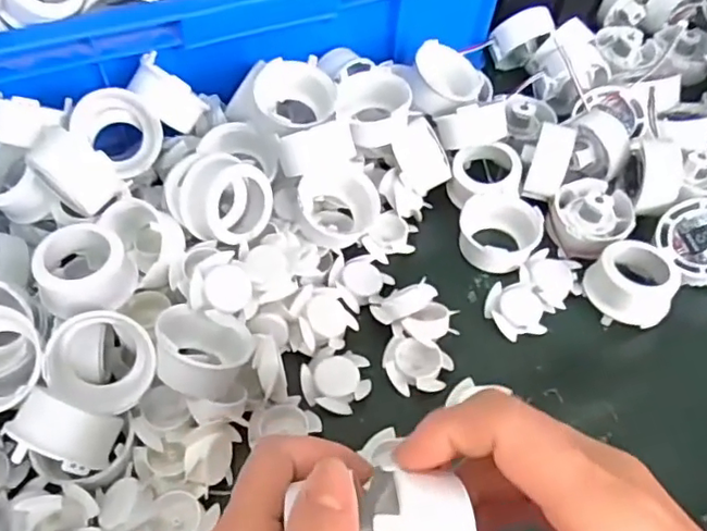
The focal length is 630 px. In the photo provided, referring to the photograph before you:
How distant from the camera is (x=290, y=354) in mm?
379

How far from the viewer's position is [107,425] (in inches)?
12.29

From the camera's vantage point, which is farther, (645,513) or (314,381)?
(314,381)

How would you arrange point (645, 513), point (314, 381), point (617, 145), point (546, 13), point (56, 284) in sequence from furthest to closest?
point (546, 13) → point (617, 145) → point (314, 381) → point (56, 284) → point (645, 513)

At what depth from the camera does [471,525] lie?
198mm

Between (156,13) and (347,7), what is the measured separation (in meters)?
0.134

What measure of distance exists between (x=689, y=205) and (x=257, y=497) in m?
0.358

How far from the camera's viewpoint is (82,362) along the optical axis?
0.337 meters

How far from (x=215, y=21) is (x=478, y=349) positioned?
0.907ft

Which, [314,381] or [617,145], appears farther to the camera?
[617,145]

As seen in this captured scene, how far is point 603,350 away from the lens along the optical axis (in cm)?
40.5

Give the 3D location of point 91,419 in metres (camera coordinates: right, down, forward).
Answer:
(-0.130, 0.076, 0.304)

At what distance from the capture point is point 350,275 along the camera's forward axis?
1.341 ft

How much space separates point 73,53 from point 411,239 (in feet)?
0.832

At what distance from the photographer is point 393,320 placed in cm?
38.7

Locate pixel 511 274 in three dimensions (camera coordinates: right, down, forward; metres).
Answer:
(0.107, 0.007, 0.428)

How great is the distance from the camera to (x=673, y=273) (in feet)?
1.319

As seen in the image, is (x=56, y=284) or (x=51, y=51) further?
(x=51, y=51)

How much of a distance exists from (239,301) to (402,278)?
12.6 cm

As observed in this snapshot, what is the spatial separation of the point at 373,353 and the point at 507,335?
0.086 metres

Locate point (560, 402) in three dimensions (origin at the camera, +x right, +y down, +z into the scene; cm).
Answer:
(12.2, 8.1, 37.1)

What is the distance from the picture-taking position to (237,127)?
434mm

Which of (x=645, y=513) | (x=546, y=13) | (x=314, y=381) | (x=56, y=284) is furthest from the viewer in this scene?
(x=546, y=13)
